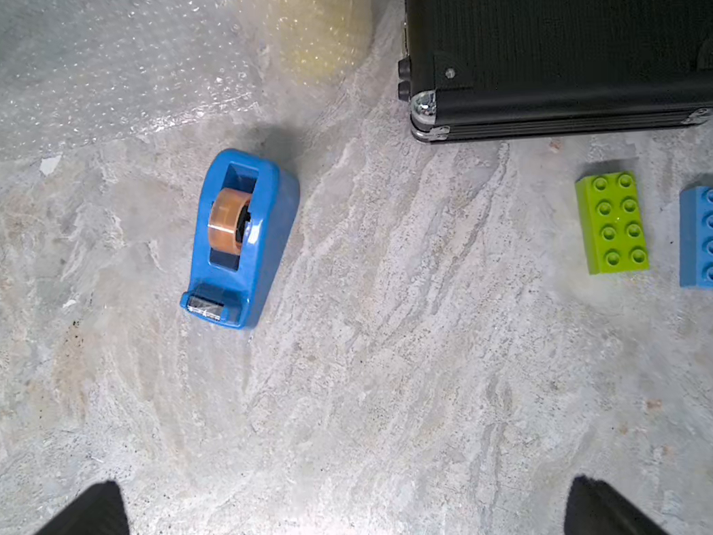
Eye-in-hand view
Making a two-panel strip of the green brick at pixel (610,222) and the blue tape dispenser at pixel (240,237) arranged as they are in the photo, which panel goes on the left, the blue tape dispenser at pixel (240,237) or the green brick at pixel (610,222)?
the blue tape dispenser
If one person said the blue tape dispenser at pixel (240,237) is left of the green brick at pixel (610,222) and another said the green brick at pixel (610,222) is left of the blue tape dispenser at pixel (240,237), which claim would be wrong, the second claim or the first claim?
the second claim
